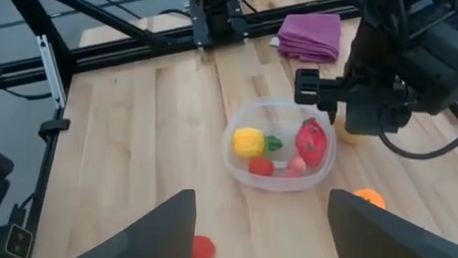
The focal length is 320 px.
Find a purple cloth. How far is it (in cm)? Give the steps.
Location: (311, 31)
Edges: (279, 38), (340, 38)
Apparent size = 340 - 279 = 61 px
Real size ≈ 12.7 cm
Depth = focal length * real size / apparent size = 320 * 12.7 / 61 = 66.6 cm
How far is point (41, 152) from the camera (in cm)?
63.2
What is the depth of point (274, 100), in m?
0.62
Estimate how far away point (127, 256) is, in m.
0.06
